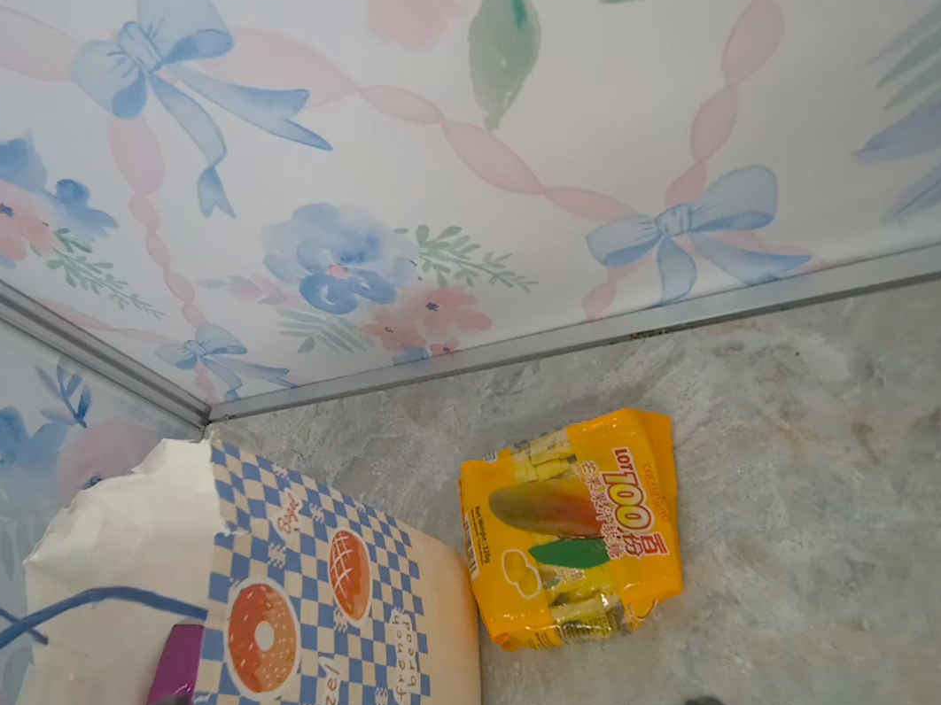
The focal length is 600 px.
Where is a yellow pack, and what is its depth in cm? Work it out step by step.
Location: (573, 498)
Opposite edges: (466, 546), (676, 516)
Span in pixels = √((676 − 466)² + (546 − 516)²) = 212 px
Actual span ≈ 15.6 cm
Distance = focal length × actual span ÷ span in pixels = 600 × 15.6 ÷ 212 = 44.2 cm
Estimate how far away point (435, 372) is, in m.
0.663
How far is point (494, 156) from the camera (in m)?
0.449
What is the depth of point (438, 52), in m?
0.389
